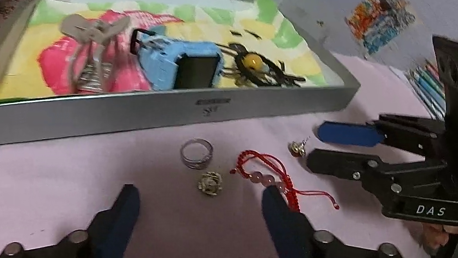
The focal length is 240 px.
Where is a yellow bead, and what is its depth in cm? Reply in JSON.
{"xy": [254, 63], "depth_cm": 20.4}
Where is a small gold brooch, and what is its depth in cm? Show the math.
Pixel: (211, 183)
Edges: (209, 171), (209, 196)
Size in the image = 196 - 171 = 25 px
Physical size ≈ 1.5 cm
Depth = focal length · physical size / size in the image = 240 · 1.5 / 25 = 14.4 cm
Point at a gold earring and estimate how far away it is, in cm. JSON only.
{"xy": [297, 147], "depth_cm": 17.5}
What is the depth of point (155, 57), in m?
0.15
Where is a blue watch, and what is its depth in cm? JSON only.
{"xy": [177, 63], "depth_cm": 15.1}
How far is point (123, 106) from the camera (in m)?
0.13
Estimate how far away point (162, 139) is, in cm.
15.7
